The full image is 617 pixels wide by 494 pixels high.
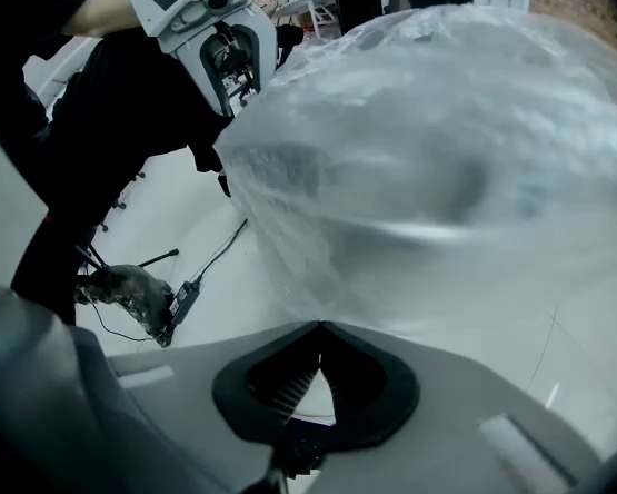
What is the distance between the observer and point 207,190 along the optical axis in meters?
0.626

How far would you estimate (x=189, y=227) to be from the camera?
564mm

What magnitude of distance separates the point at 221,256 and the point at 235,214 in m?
0.145

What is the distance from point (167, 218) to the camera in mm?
648

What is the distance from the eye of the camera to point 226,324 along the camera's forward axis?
0.367 meters

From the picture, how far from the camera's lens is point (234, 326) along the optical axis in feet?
1.178

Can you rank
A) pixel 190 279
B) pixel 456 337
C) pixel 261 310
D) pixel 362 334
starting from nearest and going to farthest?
1. pixel 362 334
2. pixel 456 337
3. pixel 261 310
4. pixel 190 279

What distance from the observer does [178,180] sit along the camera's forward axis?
78.1 centimetres

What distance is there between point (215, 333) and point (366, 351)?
0.423m

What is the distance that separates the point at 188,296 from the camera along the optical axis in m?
0.406

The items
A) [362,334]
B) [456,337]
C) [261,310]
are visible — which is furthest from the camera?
[261,310]

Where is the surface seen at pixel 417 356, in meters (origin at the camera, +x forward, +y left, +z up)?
(0.059, -0.048, -0.050)

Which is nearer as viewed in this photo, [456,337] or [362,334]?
[362,334]

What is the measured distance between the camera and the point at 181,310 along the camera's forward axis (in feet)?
1.316

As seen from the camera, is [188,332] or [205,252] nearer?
[188,332]

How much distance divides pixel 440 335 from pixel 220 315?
484mm

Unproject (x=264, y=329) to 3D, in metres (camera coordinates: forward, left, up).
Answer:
(0.338, 0.097, -0.178)

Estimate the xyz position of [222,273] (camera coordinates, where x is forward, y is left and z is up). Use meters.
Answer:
(0.436, 0.235, -0.072)

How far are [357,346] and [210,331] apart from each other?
0.431 m

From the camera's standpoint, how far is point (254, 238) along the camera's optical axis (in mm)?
455

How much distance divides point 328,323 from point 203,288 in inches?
17.94

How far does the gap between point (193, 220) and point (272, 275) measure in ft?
1.409
